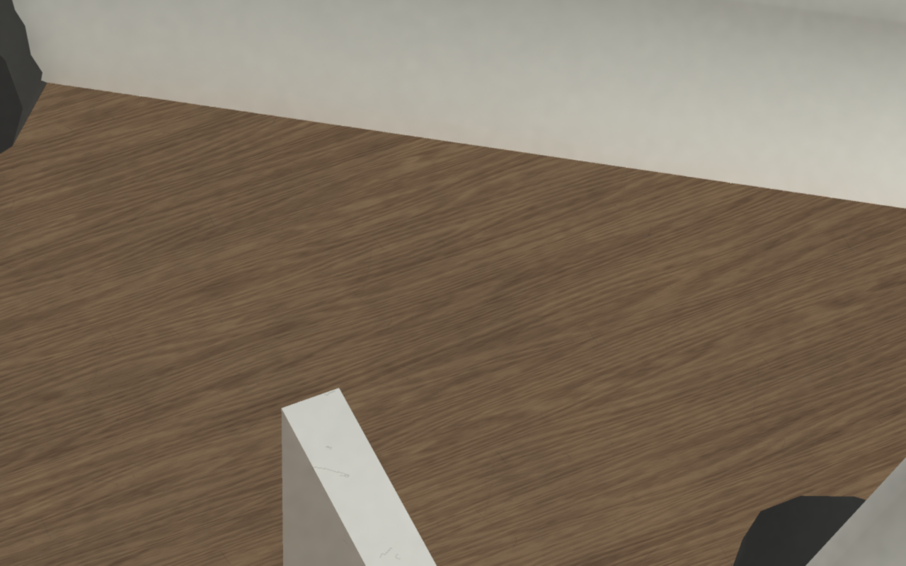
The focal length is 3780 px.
[request] In three-dimensional space, how far apart are the point at (799, 84) and the point at (61, 133) in inches?
[reply] Approx. 59.3 inches
[request] In three-dimensional space, how far apart are the point at (537, 79) and the point at (344, 166) in inches?
[reply] Approx. 56.3 inches
[request] In three-dimensional space, how far apart are the point at (810, 112) and the point at (771, 497) in inches?
[reply] Approx. 51.9 inches
